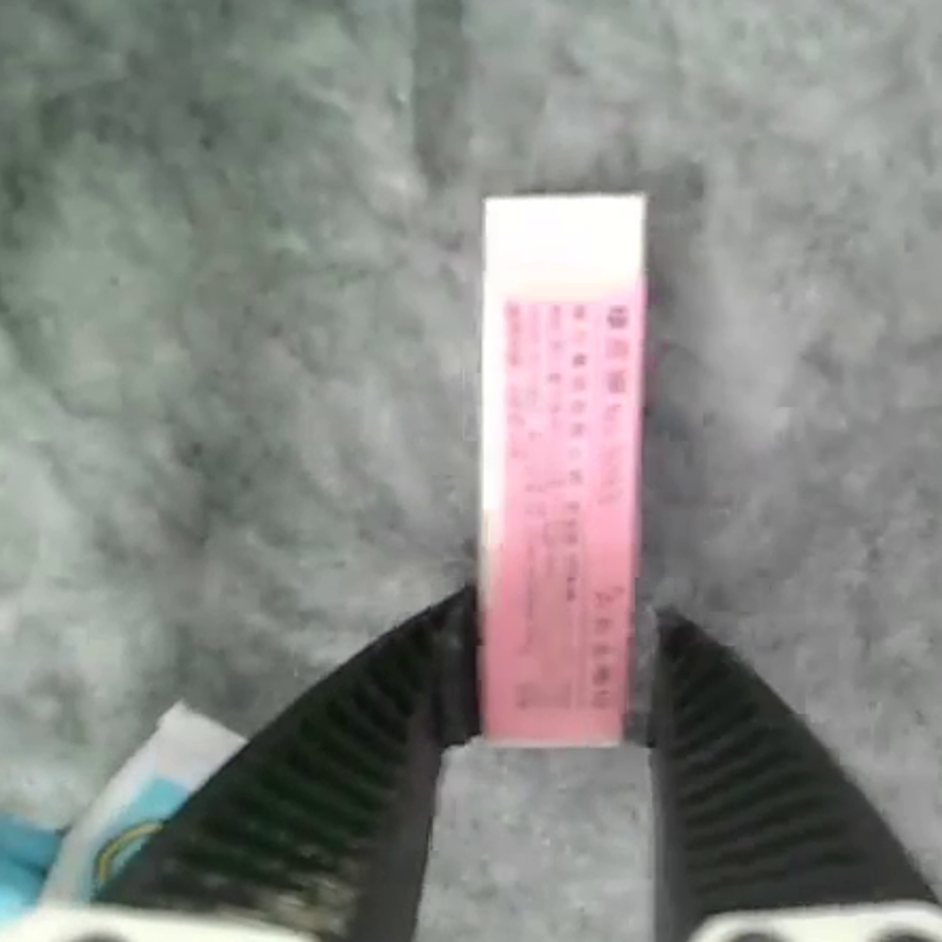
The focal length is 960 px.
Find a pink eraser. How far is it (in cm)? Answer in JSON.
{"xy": [563, 282], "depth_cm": 10.2}
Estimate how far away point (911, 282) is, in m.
0.108
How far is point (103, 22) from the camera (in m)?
0.100
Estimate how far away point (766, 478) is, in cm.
11.5
